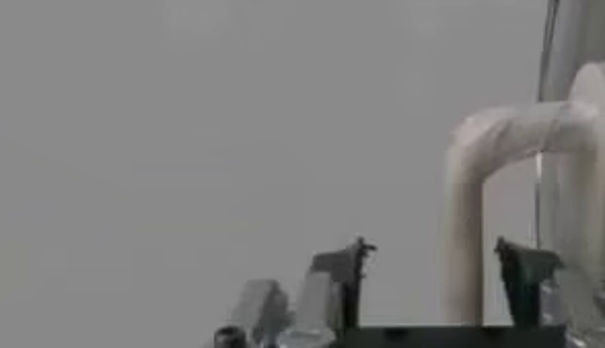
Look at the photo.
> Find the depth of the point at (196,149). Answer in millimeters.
about 495 millimeters
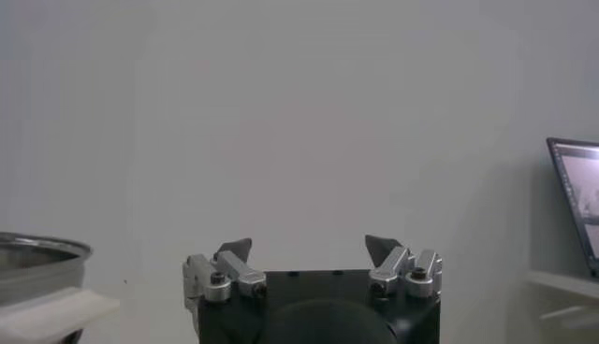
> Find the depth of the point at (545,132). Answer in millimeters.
about 603 millimeters
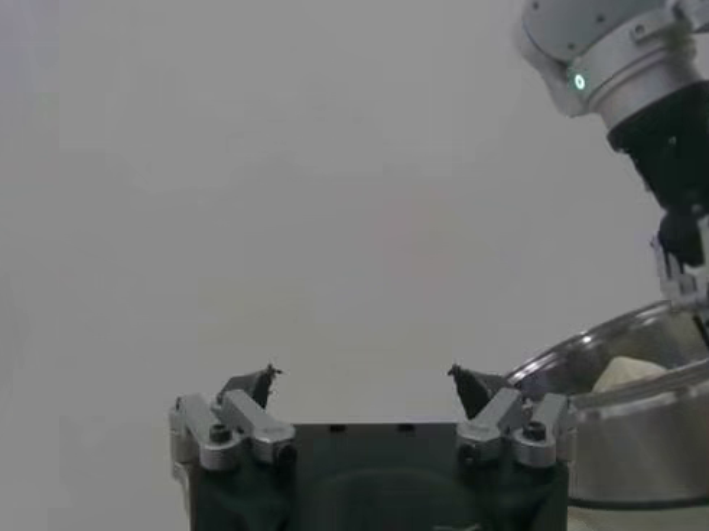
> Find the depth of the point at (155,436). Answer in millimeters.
about 628 millimeters
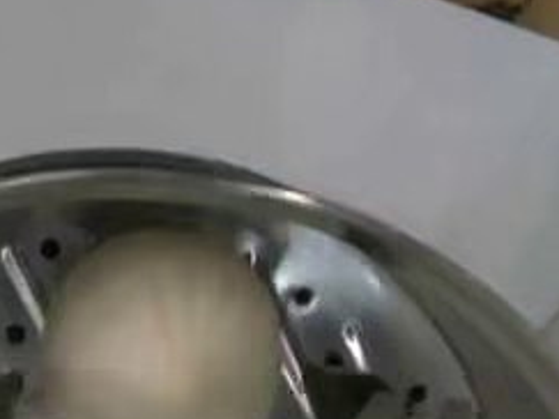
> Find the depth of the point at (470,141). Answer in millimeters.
about 432 millimeters
